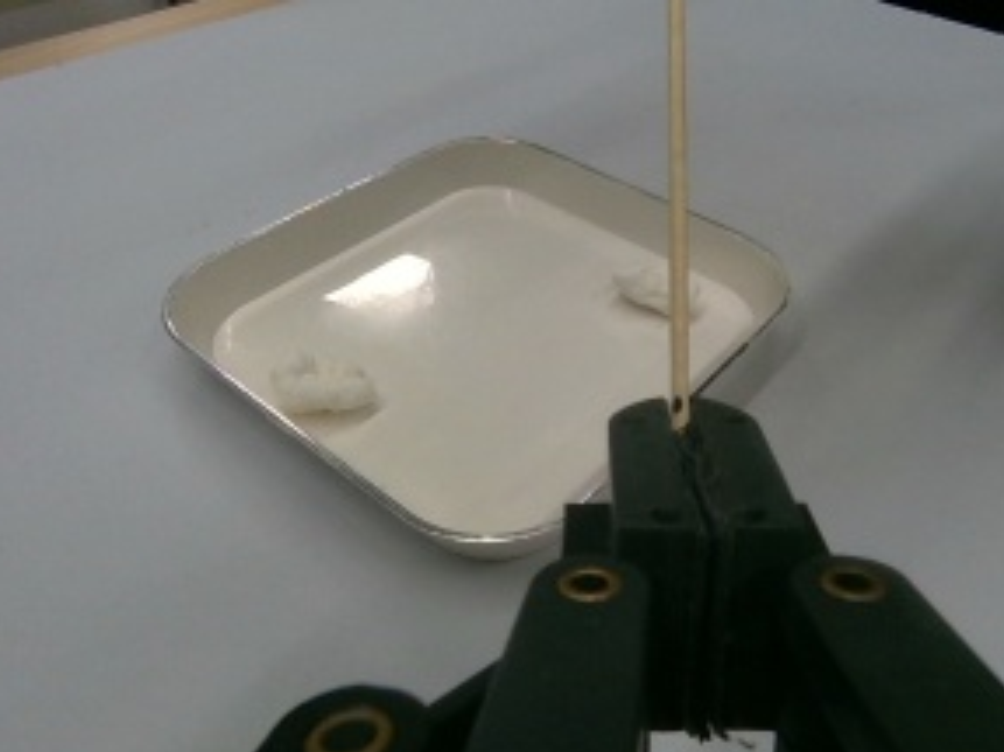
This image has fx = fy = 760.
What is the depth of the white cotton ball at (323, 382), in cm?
19.4
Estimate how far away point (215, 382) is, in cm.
22.4
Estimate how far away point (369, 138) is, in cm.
33.0
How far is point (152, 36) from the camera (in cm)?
39.6
